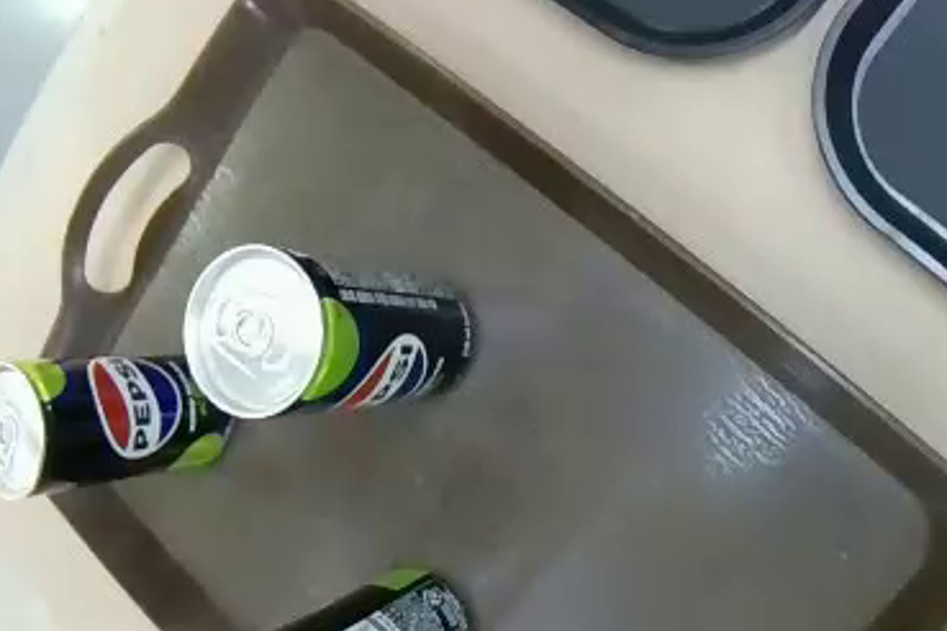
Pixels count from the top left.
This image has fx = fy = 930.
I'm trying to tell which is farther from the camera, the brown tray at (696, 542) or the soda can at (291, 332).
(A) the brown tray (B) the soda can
A
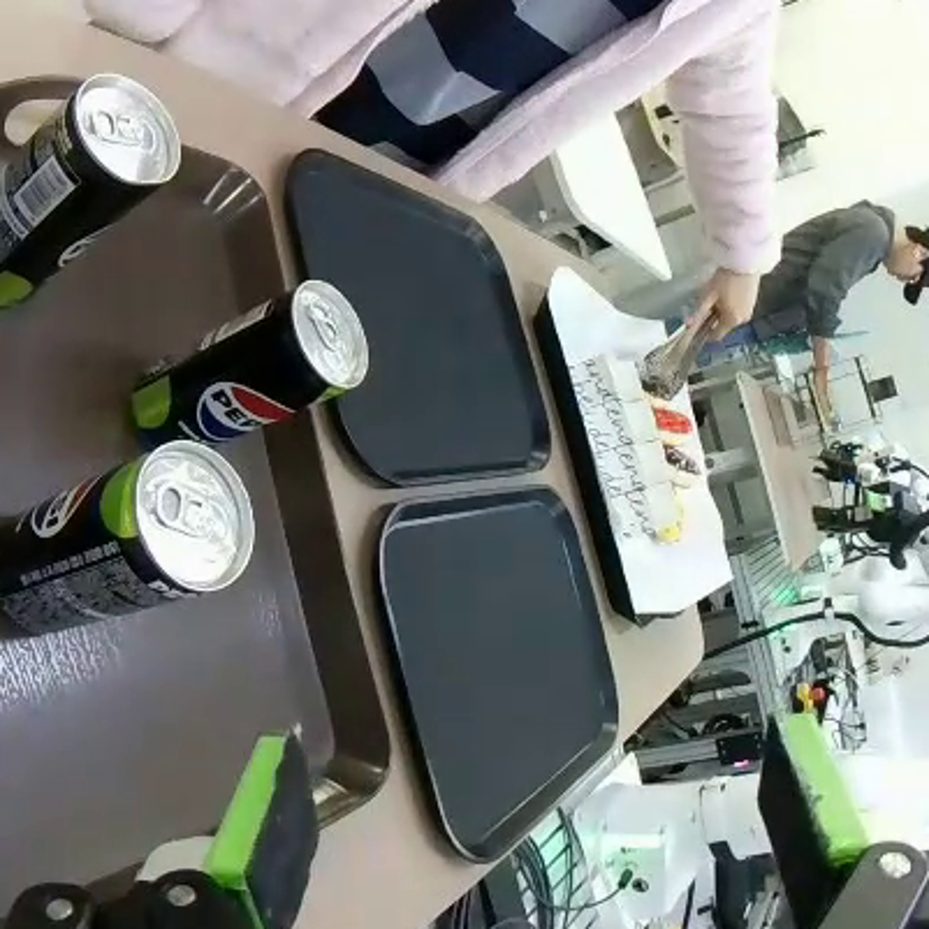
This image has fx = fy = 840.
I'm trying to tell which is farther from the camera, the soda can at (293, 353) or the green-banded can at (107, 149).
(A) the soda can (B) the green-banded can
A
